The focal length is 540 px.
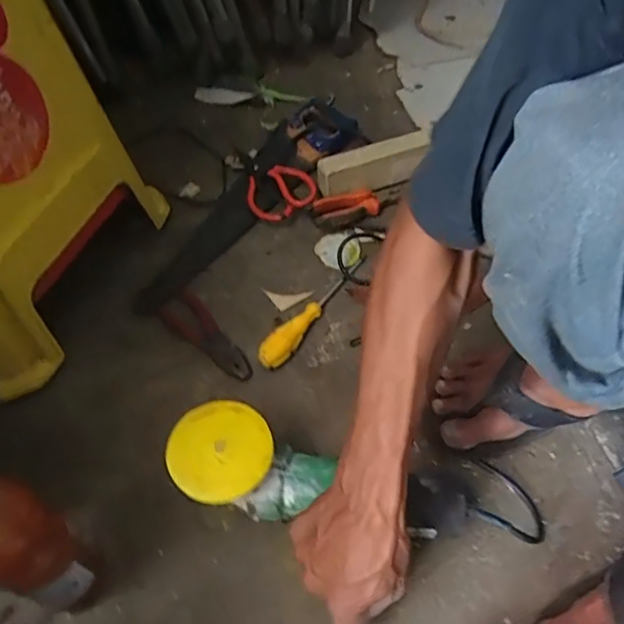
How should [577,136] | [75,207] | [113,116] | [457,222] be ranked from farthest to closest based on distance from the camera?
[113,116] → [75,207] → [457,222] → [577,136]

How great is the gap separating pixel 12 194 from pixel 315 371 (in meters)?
0.380

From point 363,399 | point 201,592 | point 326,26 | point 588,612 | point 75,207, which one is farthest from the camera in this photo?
point 326,26

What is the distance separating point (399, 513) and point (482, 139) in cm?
26.3

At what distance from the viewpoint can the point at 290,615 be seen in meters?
0.496

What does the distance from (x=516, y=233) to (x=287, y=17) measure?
0.955 metres

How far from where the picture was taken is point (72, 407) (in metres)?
0.612

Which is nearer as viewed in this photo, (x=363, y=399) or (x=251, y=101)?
(x=363, y=399)

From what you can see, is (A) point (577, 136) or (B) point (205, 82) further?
(B) point (205, 82)

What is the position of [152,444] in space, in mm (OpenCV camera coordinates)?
(-177, 147, 602)

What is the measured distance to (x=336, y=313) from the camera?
0.699m

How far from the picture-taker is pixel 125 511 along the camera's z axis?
1.854 ft

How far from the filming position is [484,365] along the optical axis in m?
0.628

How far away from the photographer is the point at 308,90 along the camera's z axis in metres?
0.999

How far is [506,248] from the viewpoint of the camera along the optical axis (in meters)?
0.280

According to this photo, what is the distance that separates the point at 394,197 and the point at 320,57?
439 mm

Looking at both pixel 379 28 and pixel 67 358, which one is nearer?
pixel 67 358

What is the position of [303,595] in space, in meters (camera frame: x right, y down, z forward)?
(-0.008, 0.266, 0.509)

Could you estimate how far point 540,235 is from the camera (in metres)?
0.257

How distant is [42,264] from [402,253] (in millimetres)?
403

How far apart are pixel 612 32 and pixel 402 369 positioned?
241mm

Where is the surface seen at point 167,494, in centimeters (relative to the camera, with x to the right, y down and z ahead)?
(-15.3, 19.3, 57.4)

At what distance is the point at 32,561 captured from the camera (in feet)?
1.341
